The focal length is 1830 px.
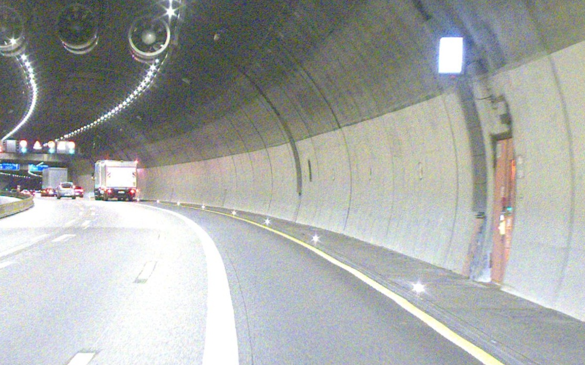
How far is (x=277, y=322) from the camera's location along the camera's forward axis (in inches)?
801

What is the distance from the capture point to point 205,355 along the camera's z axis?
1641 centimetres

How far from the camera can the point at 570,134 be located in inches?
873

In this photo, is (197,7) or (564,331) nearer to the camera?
(564,331)

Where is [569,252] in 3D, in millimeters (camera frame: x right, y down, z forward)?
(3376, 852, 22258)

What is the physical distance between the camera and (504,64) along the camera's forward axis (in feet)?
83.1

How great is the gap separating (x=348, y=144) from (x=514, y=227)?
28848 millimetres

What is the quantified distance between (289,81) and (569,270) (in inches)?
1566

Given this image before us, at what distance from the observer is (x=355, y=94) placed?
47482mm

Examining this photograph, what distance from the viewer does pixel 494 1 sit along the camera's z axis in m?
23.7

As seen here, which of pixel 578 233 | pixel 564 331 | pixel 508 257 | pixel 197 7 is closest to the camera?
pixel 564 331

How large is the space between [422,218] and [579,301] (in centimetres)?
1743

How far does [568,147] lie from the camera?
2242cm

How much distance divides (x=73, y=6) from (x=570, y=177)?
46.9 meters

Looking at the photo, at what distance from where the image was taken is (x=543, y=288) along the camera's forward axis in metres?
23.3

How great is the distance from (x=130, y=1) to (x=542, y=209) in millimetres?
42295

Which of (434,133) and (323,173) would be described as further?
(323,173)

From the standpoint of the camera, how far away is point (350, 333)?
19.1 m

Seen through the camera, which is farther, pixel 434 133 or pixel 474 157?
pixel 434 133

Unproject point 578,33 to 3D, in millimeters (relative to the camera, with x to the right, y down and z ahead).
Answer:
(3116, -1614, 19880)

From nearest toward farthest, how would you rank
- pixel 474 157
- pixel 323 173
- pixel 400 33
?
pixel 474 157 → pixel 400 33 → pixel 323 173

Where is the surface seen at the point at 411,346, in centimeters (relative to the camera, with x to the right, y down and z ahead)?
(114, 158, 1760)

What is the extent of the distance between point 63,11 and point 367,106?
88.1ft
